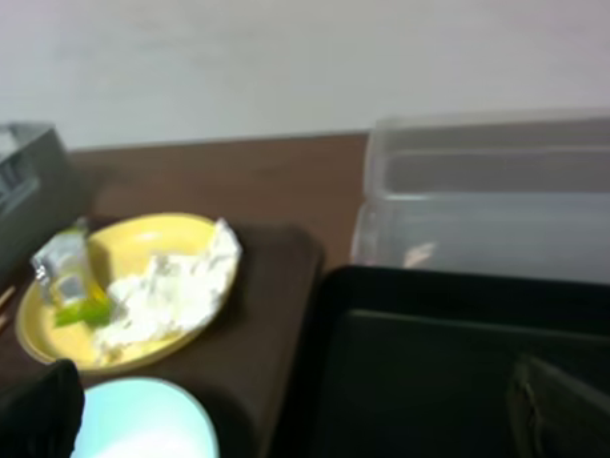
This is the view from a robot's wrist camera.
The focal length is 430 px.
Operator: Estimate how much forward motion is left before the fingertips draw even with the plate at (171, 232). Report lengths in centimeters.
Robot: 32.1cm
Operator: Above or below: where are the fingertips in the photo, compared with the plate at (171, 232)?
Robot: below
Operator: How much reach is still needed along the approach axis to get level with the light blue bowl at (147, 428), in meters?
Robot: 0.117m
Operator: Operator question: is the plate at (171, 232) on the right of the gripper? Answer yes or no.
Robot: no
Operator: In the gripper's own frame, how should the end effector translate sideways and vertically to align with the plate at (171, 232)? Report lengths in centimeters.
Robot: left by 11.7cm; down by 10.3cm
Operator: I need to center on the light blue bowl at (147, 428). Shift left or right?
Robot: left
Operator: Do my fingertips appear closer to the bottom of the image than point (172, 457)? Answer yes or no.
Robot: no
